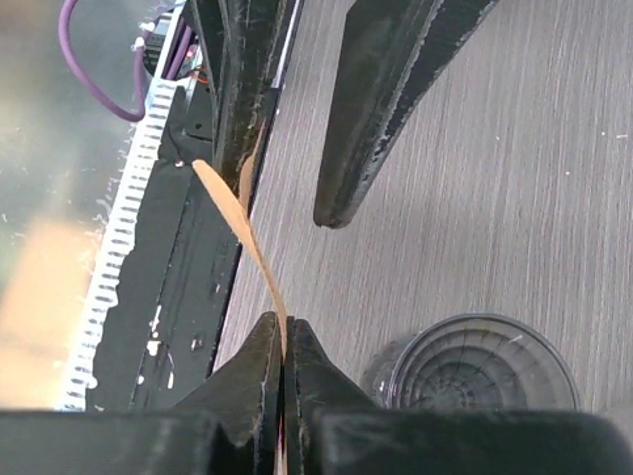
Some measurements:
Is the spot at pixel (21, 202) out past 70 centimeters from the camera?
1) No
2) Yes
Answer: 1) No
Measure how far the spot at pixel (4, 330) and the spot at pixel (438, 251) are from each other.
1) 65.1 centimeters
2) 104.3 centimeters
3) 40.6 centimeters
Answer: 3) 40.6 centimeters
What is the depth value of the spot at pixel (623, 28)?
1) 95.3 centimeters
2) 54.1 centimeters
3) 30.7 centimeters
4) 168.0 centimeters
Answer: 2) 54.1 centimeters
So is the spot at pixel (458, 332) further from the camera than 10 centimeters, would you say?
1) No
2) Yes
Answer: 2) Yes
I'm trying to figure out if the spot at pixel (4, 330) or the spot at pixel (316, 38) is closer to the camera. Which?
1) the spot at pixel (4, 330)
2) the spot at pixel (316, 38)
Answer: 1) the spot at pixel (4, 330)
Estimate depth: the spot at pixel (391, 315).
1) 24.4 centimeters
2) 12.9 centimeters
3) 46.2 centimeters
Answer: 3) 46.2 centimeters
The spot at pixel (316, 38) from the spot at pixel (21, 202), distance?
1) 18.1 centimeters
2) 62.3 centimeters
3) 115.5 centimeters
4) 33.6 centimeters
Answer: 4) 33.6 centimeters
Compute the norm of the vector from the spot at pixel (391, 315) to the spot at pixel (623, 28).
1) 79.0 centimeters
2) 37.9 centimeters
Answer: 2) 37.9 centimeters
